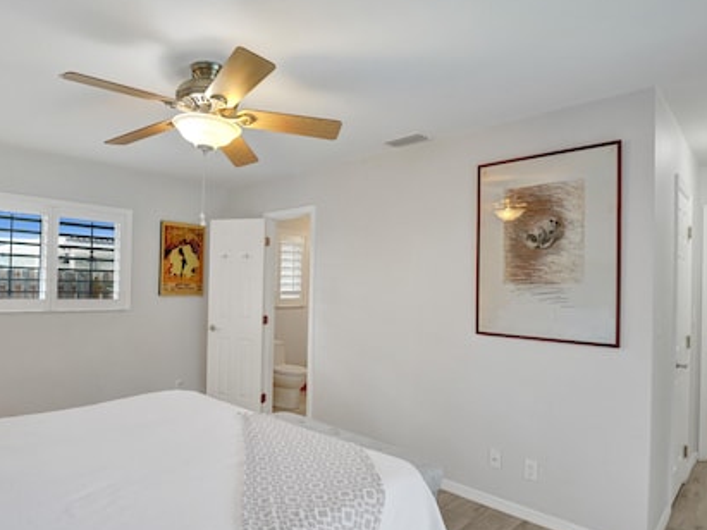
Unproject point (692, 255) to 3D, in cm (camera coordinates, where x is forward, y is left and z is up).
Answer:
(406, -255, 6)

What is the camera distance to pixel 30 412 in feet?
11.6

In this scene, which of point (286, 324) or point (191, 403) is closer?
point (191, 403)

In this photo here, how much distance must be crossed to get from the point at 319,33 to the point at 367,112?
3.16 ft

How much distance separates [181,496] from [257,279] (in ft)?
10.00

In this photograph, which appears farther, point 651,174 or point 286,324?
point 286,324

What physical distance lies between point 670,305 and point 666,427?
711mm

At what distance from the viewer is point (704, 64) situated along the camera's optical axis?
245 centimetres

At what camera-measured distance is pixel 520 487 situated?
306cm

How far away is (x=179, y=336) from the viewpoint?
4.63 m

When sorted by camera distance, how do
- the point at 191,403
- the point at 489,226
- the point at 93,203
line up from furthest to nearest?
the point at 93,203
the point at 489,226
the point at 191,403

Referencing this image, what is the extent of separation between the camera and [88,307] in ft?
12.9

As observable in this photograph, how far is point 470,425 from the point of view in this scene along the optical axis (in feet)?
10.8

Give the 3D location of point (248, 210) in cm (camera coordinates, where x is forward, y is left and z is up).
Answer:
(499, 111, 56)

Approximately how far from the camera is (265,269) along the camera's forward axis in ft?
14.9

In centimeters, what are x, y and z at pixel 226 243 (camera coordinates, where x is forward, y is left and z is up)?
(470, 127, 21)

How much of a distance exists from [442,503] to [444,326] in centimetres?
115

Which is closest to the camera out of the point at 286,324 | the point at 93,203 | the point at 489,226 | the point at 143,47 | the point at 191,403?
the point at 143,47

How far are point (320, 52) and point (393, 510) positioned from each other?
191 cm

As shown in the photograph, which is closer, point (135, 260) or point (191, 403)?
point (191, 403)

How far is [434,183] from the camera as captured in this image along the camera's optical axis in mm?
3587

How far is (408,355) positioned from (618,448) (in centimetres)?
140

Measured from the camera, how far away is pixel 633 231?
2745mm
